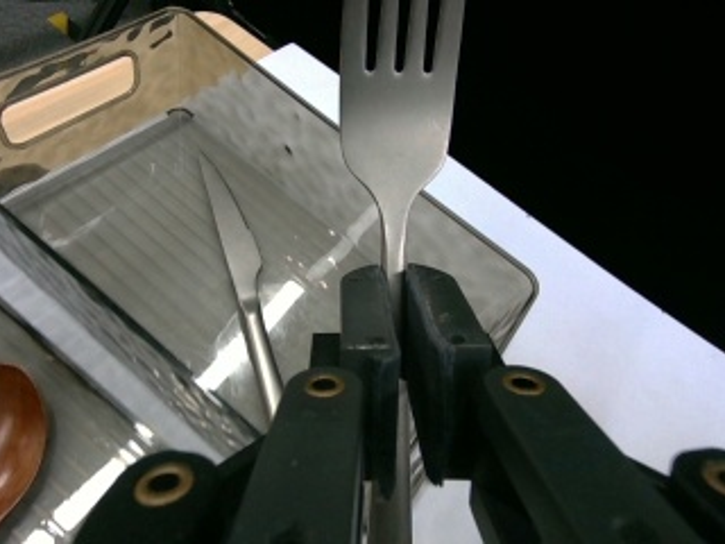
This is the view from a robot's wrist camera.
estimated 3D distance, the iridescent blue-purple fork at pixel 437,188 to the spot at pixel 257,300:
not in this picture
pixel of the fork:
399,103
